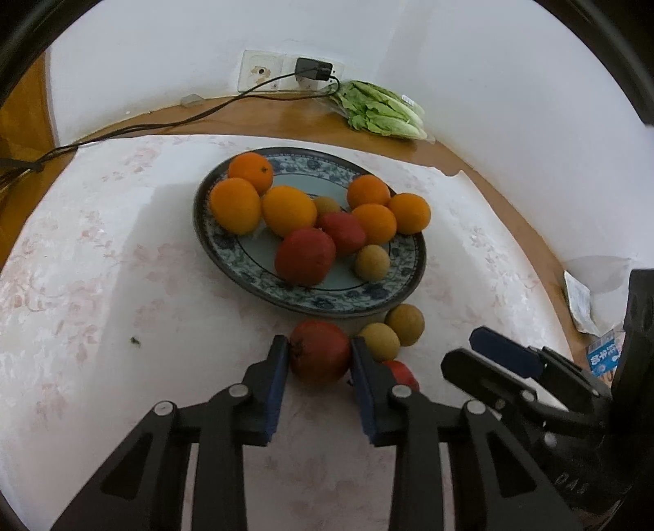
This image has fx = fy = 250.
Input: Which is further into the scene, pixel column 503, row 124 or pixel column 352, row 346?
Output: pixel column 503, row 124
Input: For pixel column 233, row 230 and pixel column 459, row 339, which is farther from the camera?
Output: pixel column 459, row 339
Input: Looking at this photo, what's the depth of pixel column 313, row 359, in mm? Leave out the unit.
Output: 108
